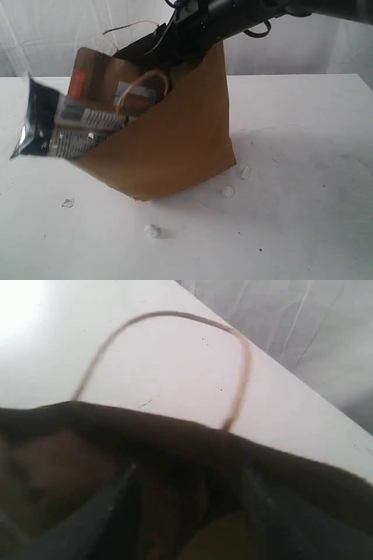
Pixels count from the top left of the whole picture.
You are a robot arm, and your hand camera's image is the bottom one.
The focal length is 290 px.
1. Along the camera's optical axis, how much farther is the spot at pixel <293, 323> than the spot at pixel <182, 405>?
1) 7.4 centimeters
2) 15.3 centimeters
2)
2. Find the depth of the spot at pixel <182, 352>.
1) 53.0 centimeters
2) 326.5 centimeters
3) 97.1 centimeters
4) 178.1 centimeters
1)
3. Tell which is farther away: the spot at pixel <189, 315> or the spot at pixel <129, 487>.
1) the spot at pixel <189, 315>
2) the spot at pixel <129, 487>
1)
